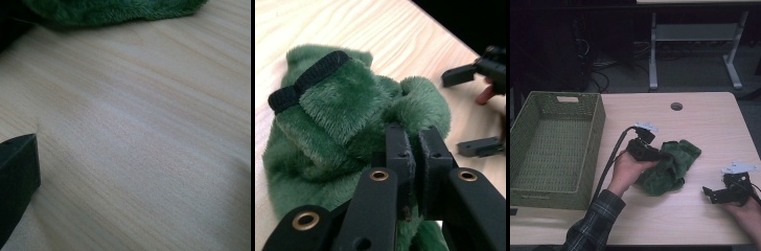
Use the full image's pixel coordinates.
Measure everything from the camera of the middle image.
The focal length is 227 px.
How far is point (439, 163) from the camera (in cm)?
7.8
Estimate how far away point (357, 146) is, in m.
0.117
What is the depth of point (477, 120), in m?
0.293
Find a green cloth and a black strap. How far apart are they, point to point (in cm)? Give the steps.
Green cloth: at (340, 119), depth: about 12.2 cm
Black strap: at (308, 83), depth: about 12.3 cm
Offset across the image: about 2.7 cm
Depth offset = 12.3 - 12.2 = 0.1 cm
Total distance = sqrt(offset across the image^2 + depth offset^2) = sqrt(2.7^2 + 0.1^2) = 2.7 cm
